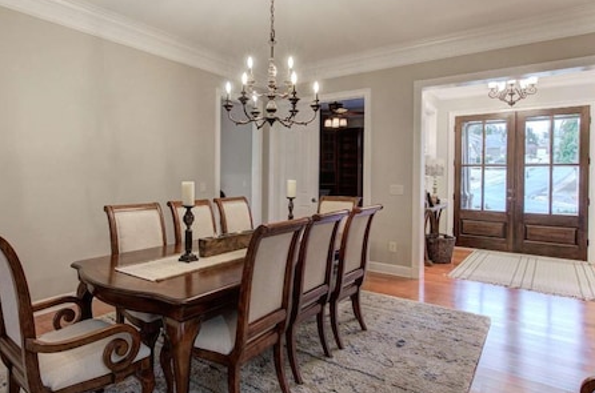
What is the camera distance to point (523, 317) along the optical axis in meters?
3.62

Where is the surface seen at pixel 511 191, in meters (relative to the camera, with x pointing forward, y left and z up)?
(6.44, -3.36, 0.11)

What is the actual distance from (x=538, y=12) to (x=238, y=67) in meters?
3.31

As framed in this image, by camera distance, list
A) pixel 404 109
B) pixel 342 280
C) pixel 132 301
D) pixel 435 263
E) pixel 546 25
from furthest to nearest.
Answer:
1. pixel 435 263
2. pixel 404 109
3. pixel 546 25
4. pixel 342 280
5. pixel 132 301

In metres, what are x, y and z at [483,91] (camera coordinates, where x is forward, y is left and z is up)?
(6.39, -2.96, 1.72)

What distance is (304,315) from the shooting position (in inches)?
95.0

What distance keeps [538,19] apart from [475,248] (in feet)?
12.8

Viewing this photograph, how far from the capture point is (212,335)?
185cm

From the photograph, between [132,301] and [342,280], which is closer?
[132,301]

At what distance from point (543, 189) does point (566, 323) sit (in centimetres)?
329

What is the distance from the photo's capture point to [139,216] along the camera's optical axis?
2.69 metres

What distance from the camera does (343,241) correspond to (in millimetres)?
2692

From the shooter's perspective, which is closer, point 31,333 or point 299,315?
point 31,333

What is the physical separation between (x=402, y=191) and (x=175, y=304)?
145 inches

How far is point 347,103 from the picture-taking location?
7.41 m

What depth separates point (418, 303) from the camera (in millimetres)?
3835

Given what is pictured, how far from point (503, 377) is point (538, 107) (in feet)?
16.3

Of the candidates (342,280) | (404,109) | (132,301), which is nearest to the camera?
(132,301)

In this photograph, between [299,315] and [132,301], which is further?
[299,315]

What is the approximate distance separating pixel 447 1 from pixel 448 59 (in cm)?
107

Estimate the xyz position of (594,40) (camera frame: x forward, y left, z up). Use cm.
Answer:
(374, -270, 145)

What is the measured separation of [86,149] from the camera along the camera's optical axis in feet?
10.8

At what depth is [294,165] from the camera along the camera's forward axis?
5681 mm
